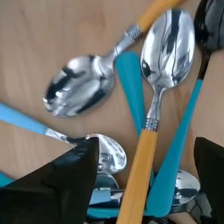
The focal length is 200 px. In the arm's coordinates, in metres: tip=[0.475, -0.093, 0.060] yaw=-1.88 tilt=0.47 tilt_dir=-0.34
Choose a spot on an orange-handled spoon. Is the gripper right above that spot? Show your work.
Orange-handled spoon: pixel (152, 118)
Where the gripper would land: (140, 145)
Error right in the image ≈ 0.009 m
Error up in the image ≈ 0.021 m
Image right, in the arm's axes = (cos(yaw), sin(yaw)) = (cos(-1.88), sin(-1.88)) = (-0.304, -0.953)
Image up, in the arm's axes = (-sin(yaw), cos(yaw)) = (0.953, -0.304)
Move = error right · image right + error up · image up = 0.009 · (-0.304, -0.953) + 0.021 · (0.953, -0.304) = (0.017, -0.015) m
Target = tip + move = (0.475, -0.093) + (0.017, -0.015) = (0.492, -0.108) m
Distance to move = √(0.017² + (-0.015)²) = 0.023 m
Lined up (within 0.02 m)? 0.023 ≥ 0.02, so no
